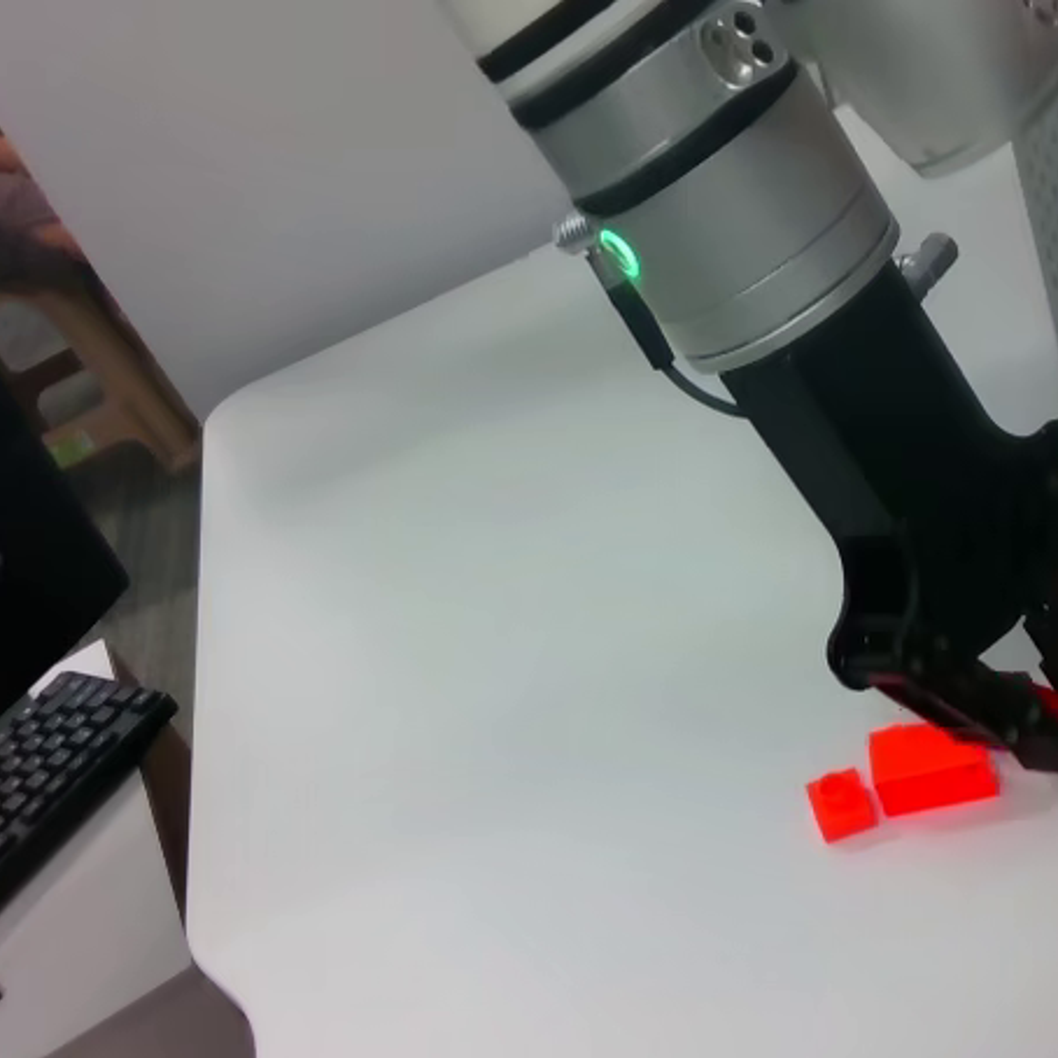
how far away is the small red block located at (x=840, y=798) from the camera in this shot
[cm] Round it. Digits only.
40
